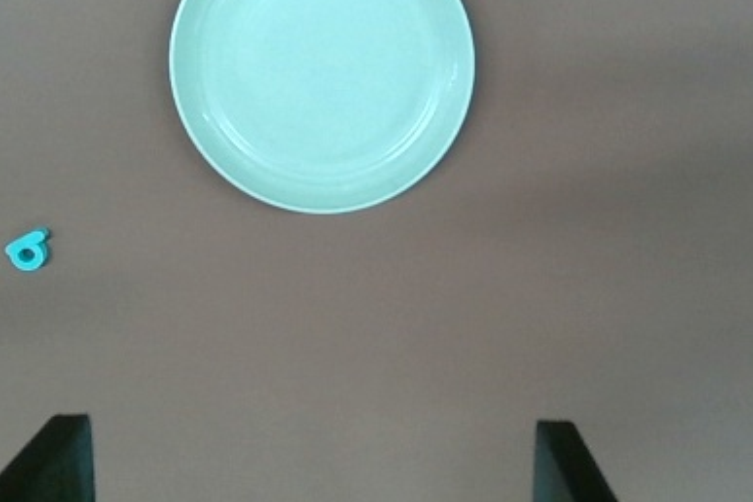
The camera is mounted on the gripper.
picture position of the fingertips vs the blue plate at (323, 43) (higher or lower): lower
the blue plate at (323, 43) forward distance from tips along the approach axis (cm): 35.7
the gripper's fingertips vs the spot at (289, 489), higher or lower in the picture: higher
